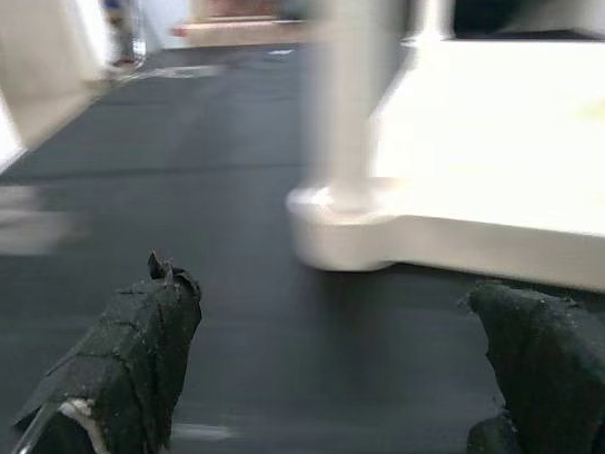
What depth does the camera see the point at column 545, row 235 at, in centimeters?
Answer: 23
Which one's further back, the point at column 172, row 313 or the point at column 227, row 171?
Answer: point at column 227, row 171
Now determine: the point at column 559, row 400 or the point at column 349, row 344, which is farther from the camera?
Answer: point at column 349, row 344
The point at column 443, row 233 is less than 14 cm from camera, true? Answer yes or no.
Answer: no
Let me know the depth of the point at column 369, row 292. Use centimeters.
Answer: 25
If you measured straight from the point at column 369, row 292 to the point at column 559, row 400 with a ruler, what would you get, in centimeters?
Answer: 18
